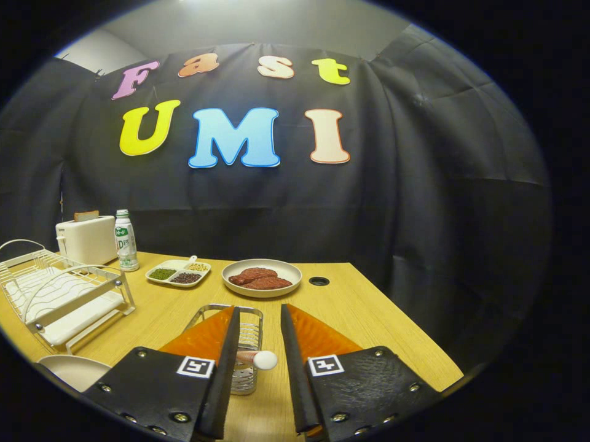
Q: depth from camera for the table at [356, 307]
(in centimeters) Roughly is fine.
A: 37
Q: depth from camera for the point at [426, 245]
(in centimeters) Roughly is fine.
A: 67
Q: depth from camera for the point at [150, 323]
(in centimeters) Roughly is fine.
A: 23
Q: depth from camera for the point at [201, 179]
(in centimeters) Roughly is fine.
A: 69
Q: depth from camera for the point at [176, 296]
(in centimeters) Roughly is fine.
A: 35
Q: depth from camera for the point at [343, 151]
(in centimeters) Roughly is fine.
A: 80
